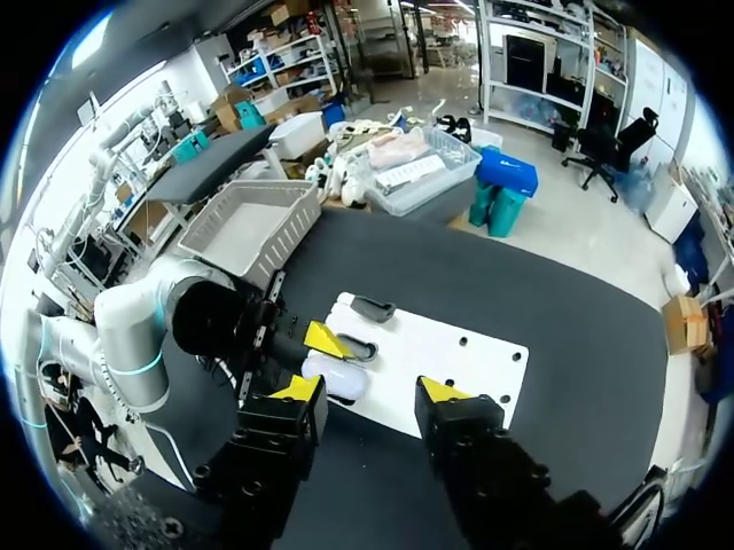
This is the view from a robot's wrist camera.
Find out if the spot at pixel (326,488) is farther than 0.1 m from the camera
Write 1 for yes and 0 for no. 1
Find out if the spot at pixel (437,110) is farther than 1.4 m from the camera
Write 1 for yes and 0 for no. 1
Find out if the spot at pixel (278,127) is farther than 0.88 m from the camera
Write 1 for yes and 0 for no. 1
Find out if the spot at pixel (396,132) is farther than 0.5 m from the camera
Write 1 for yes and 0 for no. 1
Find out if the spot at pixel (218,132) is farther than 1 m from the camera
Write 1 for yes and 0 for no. 1
